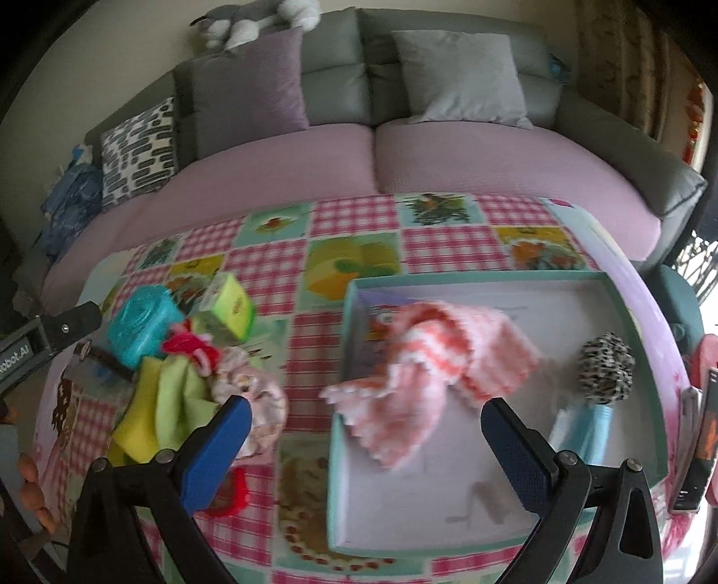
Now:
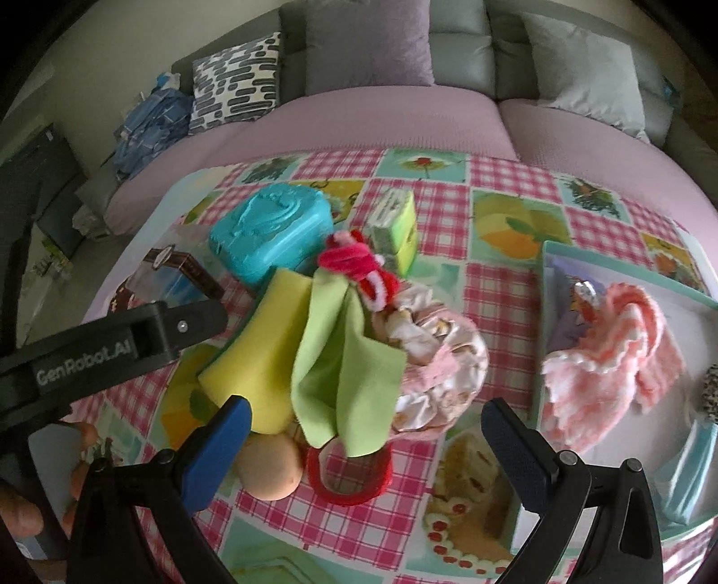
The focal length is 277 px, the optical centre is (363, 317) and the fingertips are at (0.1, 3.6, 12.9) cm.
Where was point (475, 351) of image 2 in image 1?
[272, 395]
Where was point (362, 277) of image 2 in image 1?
[191, 355]
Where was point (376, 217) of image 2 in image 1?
[204, 302]
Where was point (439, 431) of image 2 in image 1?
[265, 456]
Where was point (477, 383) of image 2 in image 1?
[280, 418]
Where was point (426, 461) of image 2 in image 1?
[269, 480]
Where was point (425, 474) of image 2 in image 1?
[271, 490]
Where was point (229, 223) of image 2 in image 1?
[116, 326]
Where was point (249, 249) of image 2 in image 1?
[126, 346]
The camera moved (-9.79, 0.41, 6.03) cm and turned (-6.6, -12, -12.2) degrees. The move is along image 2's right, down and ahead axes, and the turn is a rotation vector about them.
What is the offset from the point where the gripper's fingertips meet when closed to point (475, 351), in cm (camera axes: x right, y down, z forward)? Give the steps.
Match in image 1: (272, 395)
Lens distortion: too large to triangulate
Depth ≈ 14.7 cm
Right of the camera ≈ 6.4 cm
Down from the camera ≈ 2.0 cm
From the fingertips = (right, down, depth) - fingertips = (6.4, 2.0, 14.7) - (0.1, 3.6, 12.9) = (6.3, -1.6, 1.8) cm
If I closed now, would that point be between the fingertips? no
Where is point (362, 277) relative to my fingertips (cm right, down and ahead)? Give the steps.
Match in image 1: (191, 355)
Lens distortion: too large to triangulate
Depth ≈ 16.1 cm
Right of the camera = (x - centre x) × depth / focal length = (362 - 363) × 16.1 / 277 = -0.1 cm
Down from the camera = (y - centre y) × depth / focal length = (277 - 317) × 16.1 / 277 = -2.3 cm
From the fingertips = (right, down, depth) - fingertips = (-0.1, -2.3, 16.1) - (0.1, 3.6, 12.9) = (-0.2, -5.9, 3.2) cm
If I closed now, would that point be between the fingertips? no
